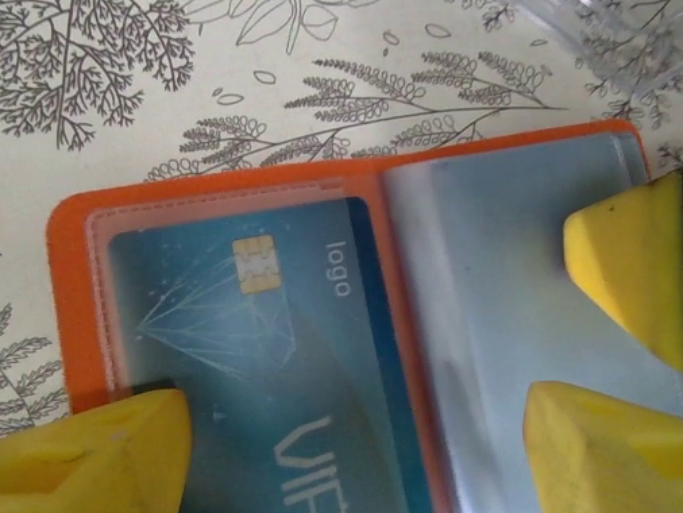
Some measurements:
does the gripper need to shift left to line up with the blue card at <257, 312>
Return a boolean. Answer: True
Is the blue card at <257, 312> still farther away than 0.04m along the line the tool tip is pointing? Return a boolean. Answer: False
